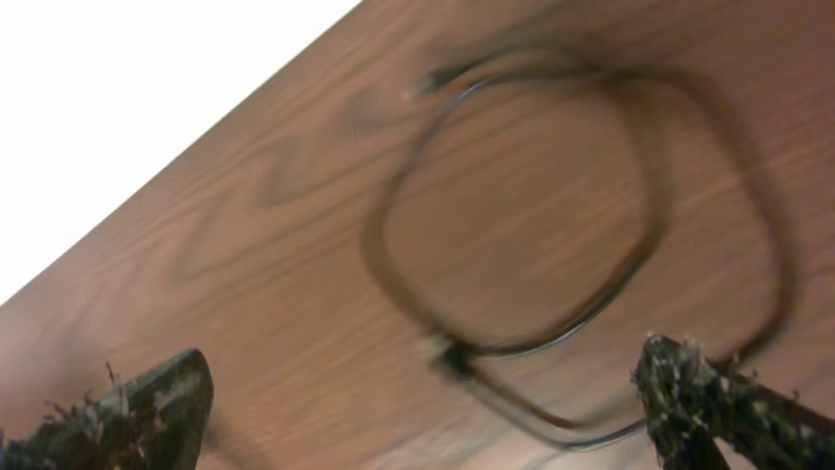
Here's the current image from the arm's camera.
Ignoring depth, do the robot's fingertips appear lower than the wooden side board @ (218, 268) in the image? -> Yes.
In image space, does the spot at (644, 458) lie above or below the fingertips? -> The spot at (644, 458) appears below the fingertips in the picture.
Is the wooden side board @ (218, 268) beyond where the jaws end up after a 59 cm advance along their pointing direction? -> no
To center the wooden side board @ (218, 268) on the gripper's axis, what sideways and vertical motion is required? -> Go 171 mm left and 109 mm down.
